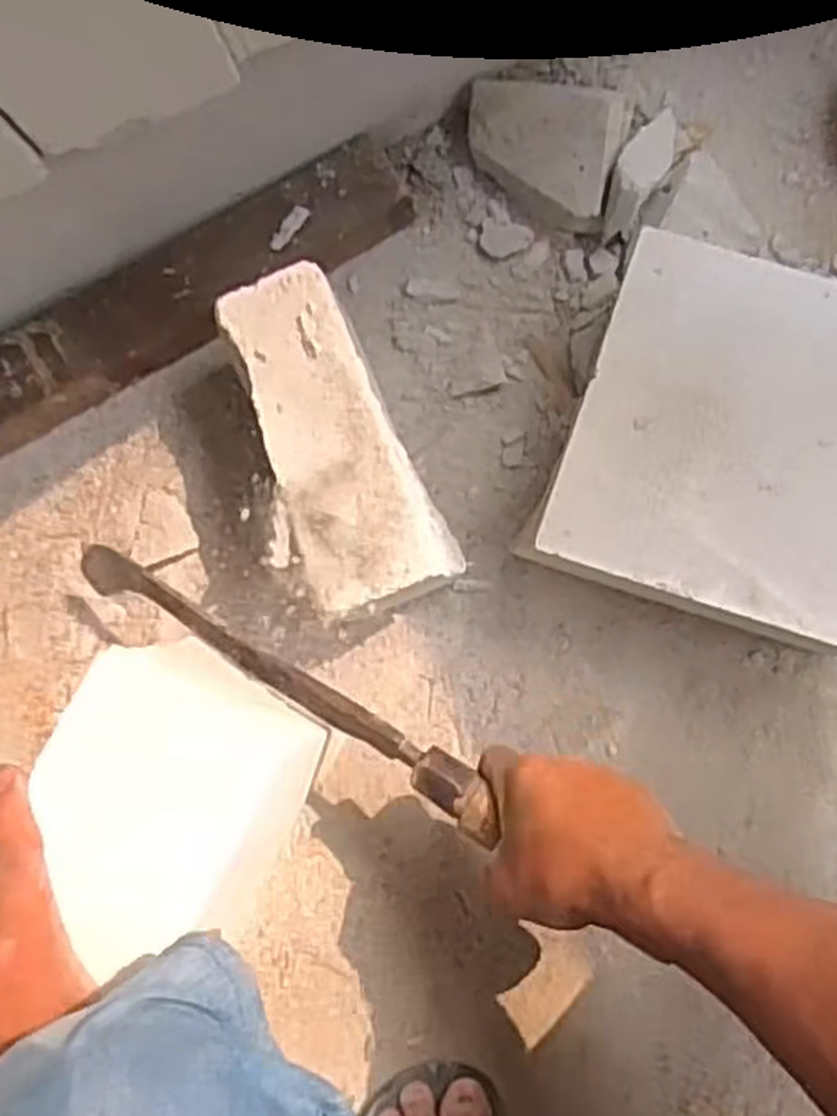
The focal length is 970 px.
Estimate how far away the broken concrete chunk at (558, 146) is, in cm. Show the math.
Opposite edges: (467, 141), (624, 141)
Physical size: about 10.2 cm
Size in pixels = 624 - 467 = 157 px
Distance = focal length * physical size / size in pixels = 970 * 10.2 / 157 = 63.0 cm
